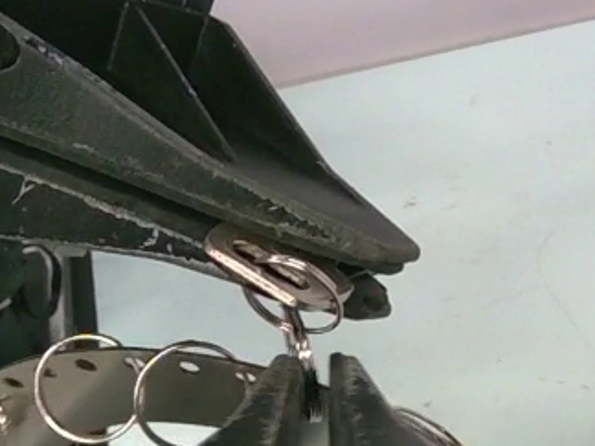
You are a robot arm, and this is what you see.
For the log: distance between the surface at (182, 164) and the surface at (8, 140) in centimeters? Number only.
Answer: 3.1
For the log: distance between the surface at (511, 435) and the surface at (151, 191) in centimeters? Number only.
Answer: 37.0
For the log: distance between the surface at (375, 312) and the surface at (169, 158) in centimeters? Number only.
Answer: 4.7
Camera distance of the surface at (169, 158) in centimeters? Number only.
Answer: 14.0
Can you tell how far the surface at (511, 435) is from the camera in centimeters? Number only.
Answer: 45.4
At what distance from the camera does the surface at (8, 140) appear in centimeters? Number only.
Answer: 14.1
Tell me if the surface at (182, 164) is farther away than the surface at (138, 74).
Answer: No.
